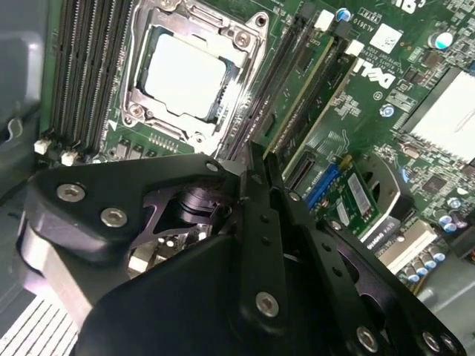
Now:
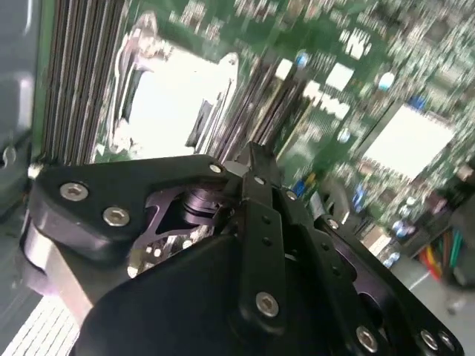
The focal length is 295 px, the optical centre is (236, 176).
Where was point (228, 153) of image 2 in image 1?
[253, 130]
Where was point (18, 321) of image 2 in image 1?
[15, 310]
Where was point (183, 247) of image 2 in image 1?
[199, 239]
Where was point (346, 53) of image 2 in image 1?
[397, 6]
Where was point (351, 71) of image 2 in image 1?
[400, 31]
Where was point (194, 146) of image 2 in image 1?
[214, 122]
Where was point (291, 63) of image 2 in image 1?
[331, 17]
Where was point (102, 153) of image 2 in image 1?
[114, 128]
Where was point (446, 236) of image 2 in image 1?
out of view
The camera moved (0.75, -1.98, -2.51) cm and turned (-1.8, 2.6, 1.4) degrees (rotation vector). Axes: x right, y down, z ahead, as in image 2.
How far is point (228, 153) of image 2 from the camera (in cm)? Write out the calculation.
Same point in image 1: (253, 130)
Lens distortion: small
Without the rotation = (253, 130) rotated by (1.8, -2.6, -1.4) degrees = (238, 120)
Parallax in y = 120 - 153 = -33 px
Pixels from centre = 120 - 176 = -56 px
Depth = (focal length · move down - pixels from centre · move ahead) / parallax = (295 · (-1.98) - (-56) · (-2.51)) / (-33) = (-584.1 - 140.56) / (-33) = -724.66 / (-33) = 22.0 cm
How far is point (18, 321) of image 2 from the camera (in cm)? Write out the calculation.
Same point in image 1: (15, 310)
Lens distortion: small
Without the rotation = (15, 310) rotated by (1.8, -2.6, -1.4) degrees = (0, 309)
Parallax in x = 0 - 18 = -18 px
Pixels from centre = 0 - 236 = -236 px
Depth = (focal length · move right - pixels from centre · move ahead) / parallax = (295 · 0.75 - (-236) · (-2.51)) / (-18) = (221.25 - 592.36) / (-18) = -371.11 / (-18) = 20.6 cm
